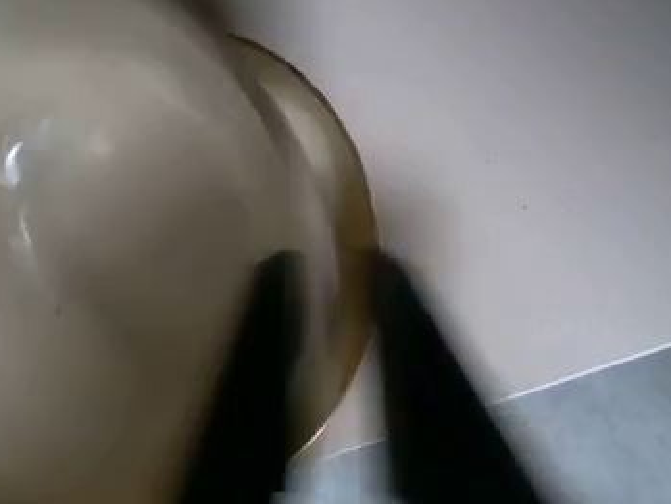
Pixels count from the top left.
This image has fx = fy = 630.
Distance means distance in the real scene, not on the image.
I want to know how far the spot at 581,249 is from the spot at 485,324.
3.3 cm.
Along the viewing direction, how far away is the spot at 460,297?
18.7 cm.
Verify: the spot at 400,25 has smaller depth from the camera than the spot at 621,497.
Yes.
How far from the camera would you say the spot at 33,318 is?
17.3 cm.
